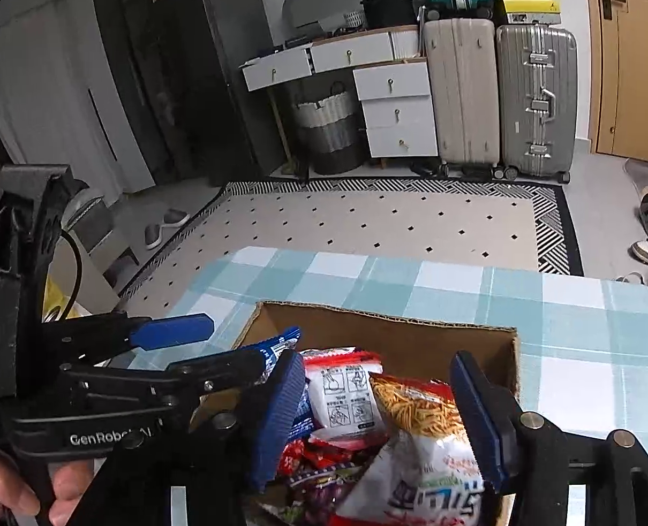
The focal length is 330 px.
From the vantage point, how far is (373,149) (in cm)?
160.7

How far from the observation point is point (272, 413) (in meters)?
0.083

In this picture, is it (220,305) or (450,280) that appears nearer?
(450,280)

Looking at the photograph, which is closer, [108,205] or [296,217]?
[296,217]

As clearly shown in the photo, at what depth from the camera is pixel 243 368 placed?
183 millimetres

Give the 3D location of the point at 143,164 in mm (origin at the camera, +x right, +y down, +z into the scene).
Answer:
(-1628, -871, 2507)

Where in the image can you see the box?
(389, 324)

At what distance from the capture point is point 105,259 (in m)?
1.471

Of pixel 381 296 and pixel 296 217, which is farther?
pixel 296 217

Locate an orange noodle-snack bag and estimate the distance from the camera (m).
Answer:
[422, 407], 0.136 m

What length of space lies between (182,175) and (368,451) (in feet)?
8.794

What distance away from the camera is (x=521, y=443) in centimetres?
6.0

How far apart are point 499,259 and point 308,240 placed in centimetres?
75.1

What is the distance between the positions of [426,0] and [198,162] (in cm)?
182.5

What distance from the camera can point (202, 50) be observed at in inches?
59.95

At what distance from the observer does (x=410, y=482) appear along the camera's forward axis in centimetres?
11.8

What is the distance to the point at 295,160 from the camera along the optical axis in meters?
1.987

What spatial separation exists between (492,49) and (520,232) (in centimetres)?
78.3

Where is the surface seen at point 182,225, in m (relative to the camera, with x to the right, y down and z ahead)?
(-0.885, -0.235, 1.909)
